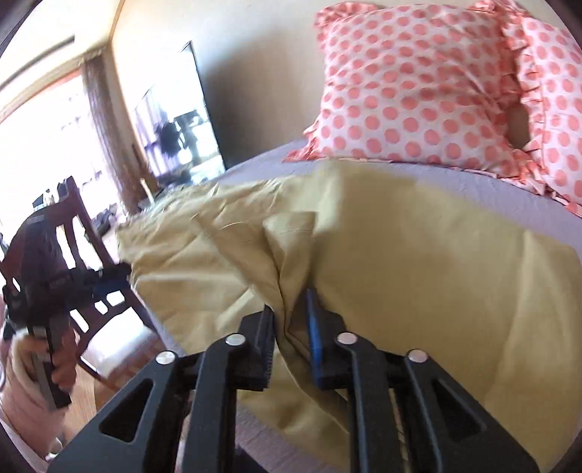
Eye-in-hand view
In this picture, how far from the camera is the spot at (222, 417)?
0.044 m
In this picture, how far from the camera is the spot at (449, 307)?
0.119 m
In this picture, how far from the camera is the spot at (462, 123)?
0.281 m
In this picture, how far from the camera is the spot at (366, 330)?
0.121 m
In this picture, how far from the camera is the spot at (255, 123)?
0.869 m
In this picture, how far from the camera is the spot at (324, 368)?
0.069 m
